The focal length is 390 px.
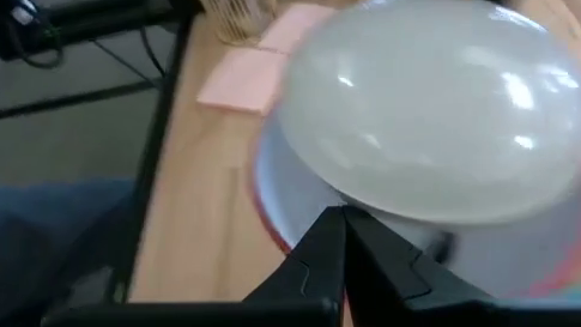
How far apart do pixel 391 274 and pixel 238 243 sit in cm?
23.4

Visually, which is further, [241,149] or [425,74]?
[241,149]

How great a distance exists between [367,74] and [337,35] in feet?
0.06

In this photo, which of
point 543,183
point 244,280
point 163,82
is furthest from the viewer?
point 163,82

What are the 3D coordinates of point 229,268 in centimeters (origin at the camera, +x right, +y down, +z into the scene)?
(-4.3, 7.5, 28.1)

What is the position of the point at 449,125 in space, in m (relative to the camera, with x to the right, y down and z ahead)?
(0.041, -0.010, 0.097)

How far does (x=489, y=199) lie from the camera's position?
0.302 ft

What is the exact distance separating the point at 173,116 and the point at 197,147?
5.7cm

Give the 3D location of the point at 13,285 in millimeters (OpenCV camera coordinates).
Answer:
(-409, 181, 601)

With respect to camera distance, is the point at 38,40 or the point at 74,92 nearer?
the point at 38,40

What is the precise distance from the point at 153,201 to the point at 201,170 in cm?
4.7

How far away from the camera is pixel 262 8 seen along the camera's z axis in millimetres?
419

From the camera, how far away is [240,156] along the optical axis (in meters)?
0.34

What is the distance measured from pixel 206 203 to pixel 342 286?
26.9 cm

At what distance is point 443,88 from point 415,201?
32 mm

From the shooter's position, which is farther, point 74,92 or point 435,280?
point 74,92

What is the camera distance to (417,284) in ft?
0.21

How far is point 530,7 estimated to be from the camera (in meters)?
0.35

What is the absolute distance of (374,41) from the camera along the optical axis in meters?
0.11

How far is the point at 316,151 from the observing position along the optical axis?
10.1cm

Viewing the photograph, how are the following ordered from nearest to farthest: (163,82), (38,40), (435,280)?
(435,280) → (163,82) → (38,40)

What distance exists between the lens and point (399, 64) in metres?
0.11

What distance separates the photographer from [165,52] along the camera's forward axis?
46.7 centimetres
